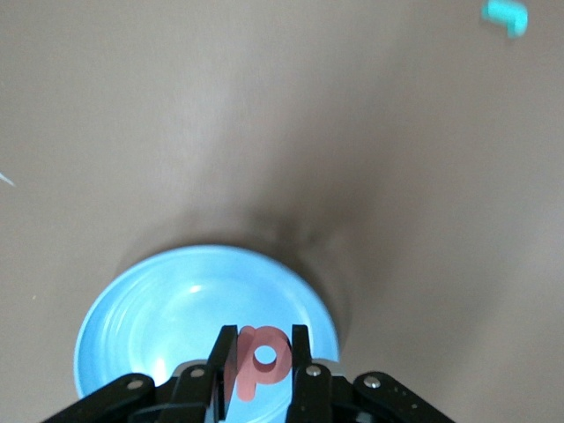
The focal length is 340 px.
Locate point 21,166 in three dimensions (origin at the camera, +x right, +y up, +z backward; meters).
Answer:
(-0.188, 0.035, -0.242)

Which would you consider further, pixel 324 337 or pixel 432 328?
pixel 432 328

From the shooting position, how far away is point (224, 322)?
0.27 meters

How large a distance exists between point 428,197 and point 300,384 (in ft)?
0.68

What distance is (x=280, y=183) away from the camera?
0.849 feet

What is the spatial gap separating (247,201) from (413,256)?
14.3 centimetres

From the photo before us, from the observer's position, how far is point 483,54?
0.25 metres

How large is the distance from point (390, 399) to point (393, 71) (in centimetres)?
22.3

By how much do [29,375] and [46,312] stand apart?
0.190 ft

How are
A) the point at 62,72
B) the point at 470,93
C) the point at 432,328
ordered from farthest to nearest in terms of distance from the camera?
the point at 432,328 > the point at 470,93 > the point at 62,72

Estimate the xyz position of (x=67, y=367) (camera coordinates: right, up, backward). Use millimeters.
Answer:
(-177, -124, -275)

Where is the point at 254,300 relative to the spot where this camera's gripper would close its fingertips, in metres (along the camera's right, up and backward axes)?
(-0.014, -0.006, -0.107)

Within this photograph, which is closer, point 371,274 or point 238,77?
point 238,77

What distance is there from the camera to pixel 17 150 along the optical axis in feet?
0.79

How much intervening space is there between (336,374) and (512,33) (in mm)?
271

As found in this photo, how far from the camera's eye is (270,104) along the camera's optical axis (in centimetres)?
24.7

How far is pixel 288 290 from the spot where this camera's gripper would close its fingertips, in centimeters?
10.3

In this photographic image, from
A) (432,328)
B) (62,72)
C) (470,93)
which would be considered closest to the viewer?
(62,72)

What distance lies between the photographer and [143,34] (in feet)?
0.76

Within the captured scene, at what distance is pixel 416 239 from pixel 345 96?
12.6cm

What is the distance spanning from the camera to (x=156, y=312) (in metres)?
0.27

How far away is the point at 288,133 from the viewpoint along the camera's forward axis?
0.826 ft

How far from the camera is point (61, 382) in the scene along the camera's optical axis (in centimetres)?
27.7

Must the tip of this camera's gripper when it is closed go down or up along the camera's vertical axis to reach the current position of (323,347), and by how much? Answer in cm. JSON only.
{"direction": "down", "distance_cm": 4.4}

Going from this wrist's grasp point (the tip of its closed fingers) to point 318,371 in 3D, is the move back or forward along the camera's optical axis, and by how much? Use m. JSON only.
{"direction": "back", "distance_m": 0.048}

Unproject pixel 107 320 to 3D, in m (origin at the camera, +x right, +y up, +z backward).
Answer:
(-0.135, -0.080, -0.257)

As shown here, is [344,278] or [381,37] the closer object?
[381,37]
